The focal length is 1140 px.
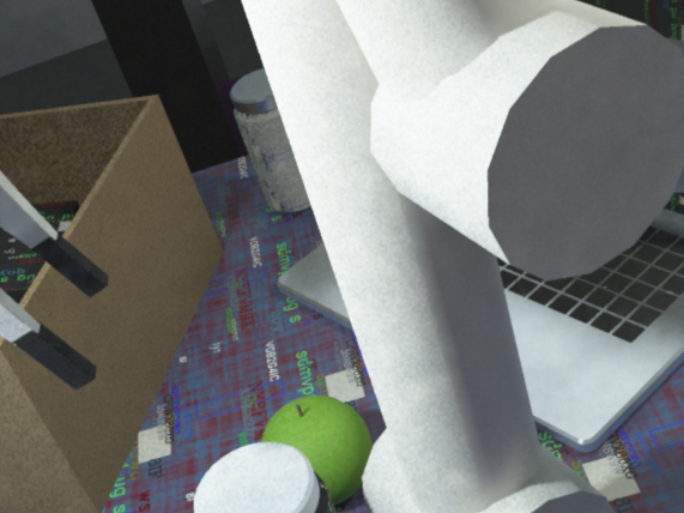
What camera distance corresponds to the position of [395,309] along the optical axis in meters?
0.47

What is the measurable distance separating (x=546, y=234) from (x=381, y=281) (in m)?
0.09

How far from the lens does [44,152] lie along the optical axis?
3.290ft

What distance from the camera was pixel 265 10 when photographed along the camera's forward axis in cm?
39.8

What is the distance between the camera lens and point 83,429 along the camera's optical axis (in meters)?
0.81

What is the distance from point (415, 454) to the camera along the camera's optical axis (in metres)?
0.53

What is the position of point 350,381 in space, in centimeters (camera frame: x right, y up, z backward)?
(0.6, -9.4, -86.3)

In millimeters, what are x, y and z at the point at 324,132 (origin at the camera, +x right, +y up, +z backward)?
(-7, 46, -423)

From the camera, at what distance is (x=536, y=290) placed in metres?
0.87

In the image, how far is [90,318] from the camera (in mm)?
824

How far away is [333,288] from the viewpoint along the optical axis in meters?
0.94

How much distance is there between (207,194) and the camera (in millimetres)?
1125

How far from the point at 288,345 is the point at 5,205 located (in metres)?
0.41

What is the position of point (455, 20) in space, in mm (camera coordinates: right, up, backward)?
(36, 75, -369)
